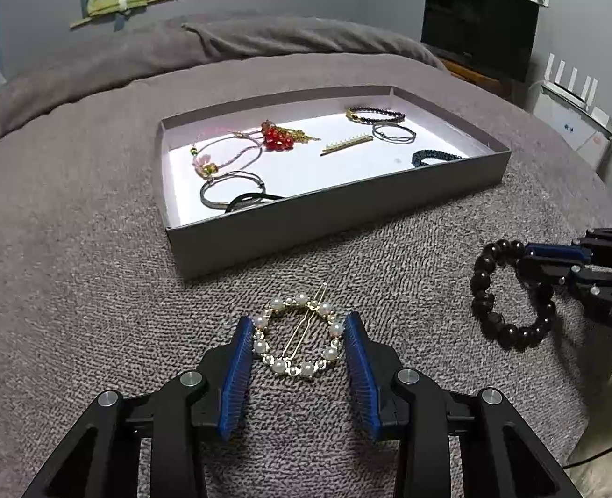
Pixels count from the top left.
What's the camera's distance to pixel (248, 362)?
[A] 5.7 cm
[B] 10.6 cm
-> B
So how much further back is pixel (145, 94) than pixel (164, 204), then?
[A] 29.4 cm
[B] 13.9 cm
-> A
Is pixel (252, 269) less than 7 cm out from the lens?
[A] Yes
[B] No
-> B
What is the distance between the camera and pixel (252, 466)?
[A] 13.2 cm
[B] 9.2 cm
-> B
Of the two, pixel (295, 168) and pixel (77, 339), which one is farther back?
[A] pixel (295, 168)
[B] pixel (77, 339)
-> A
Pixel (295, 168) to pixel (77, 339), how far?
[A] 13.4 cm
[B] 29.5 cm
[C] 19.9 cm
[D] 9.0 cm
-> C
